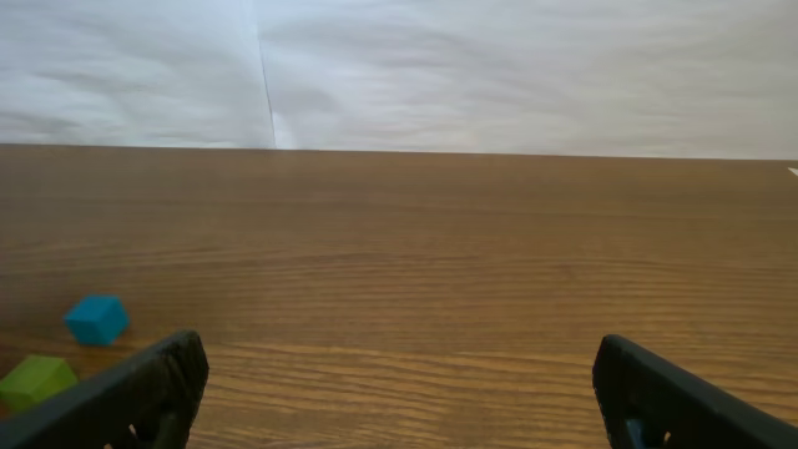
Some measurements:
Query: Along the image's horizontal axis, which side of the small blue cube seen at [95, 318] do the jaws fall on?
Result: right
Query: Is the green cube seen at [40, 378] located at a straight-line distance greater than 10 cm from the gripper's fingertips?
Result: yes
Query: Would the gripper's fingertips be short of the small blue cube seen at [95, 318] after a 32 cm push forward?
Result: no
